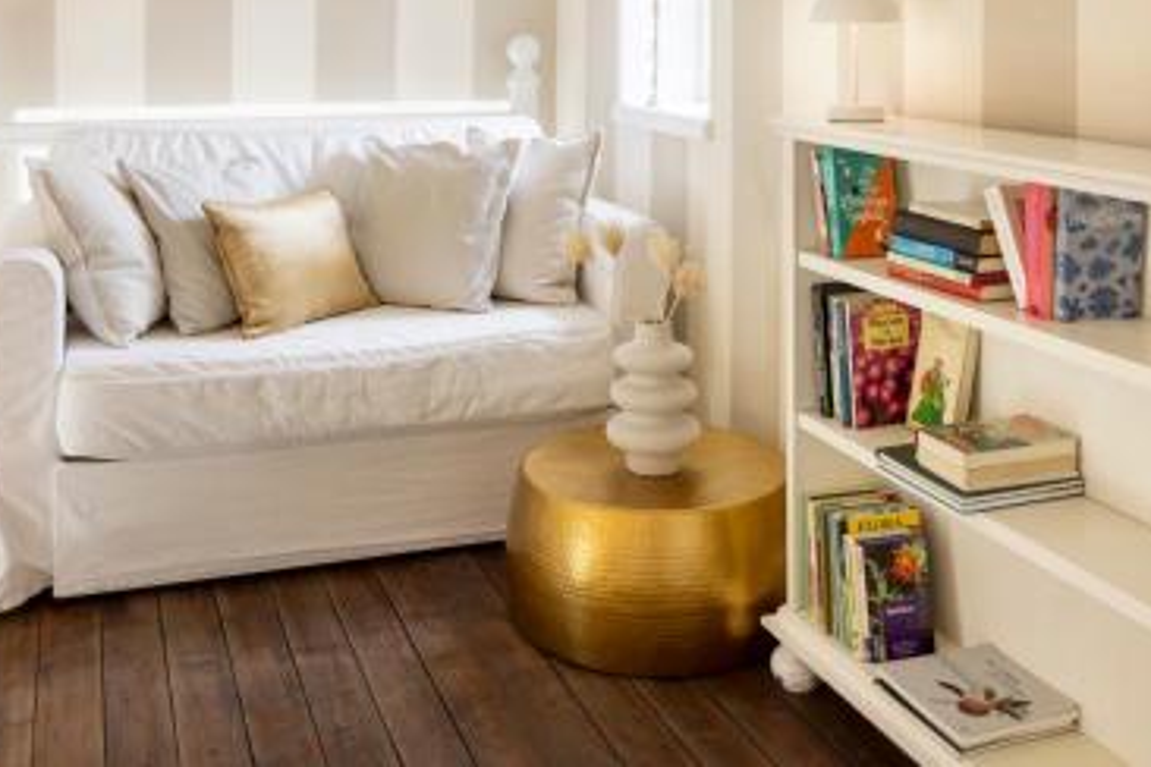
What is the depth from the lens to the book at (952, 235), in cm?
227.1
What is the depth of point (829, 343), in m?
2.61
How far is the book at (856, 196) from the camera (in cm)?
255.7
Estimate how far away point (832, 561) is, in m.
2.56
